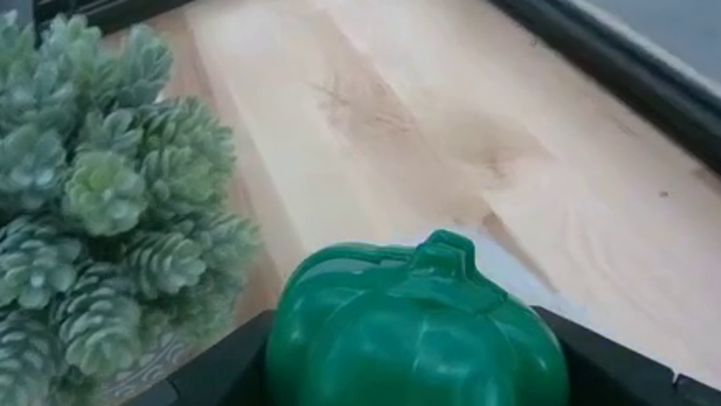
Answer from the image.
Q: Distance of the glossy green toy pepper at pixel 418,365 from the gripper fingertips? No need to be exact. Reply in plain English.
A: Straight-line range from the fingertips to the glossy green toy pepper at pixel 418,365: 4 cm.
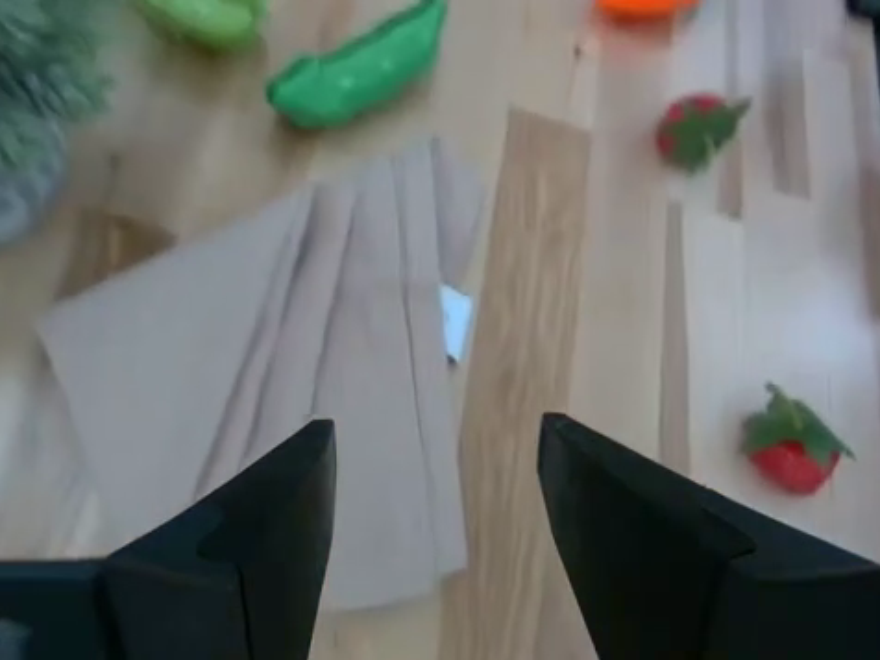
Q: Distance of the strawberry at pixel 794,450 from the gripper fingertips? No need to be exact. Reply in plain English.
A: Straight-line range from the fingertips to the strawberry at pixel 794,450: 21 cm.
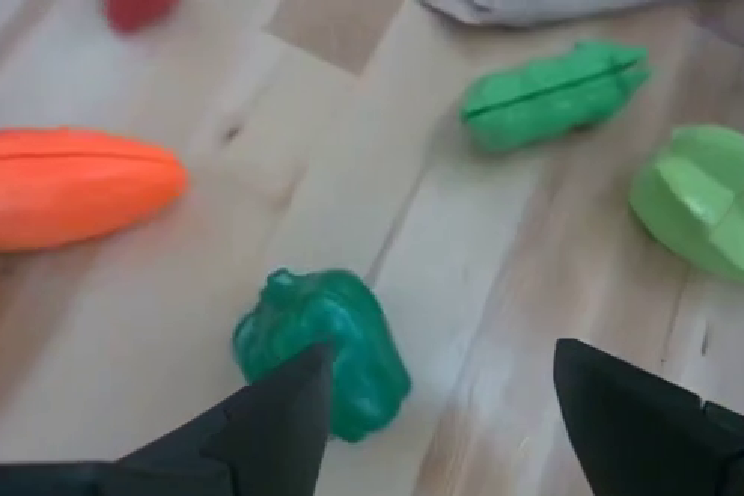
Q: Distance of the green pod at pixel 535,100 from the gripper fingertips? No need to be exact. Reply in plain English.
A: Straight-line range from the fingertips to the green pod at pixel 535,100: 12 cm.
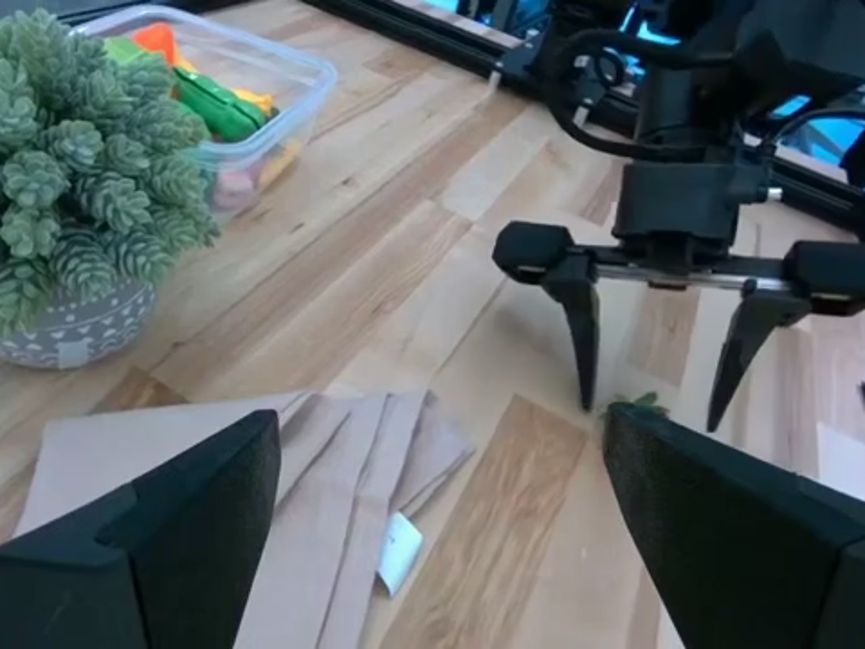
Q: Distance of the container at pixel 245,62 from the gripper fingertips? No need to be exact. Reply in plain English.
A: Straight-line range from the fingertips to the container at pixel 245,62: 44 cm.
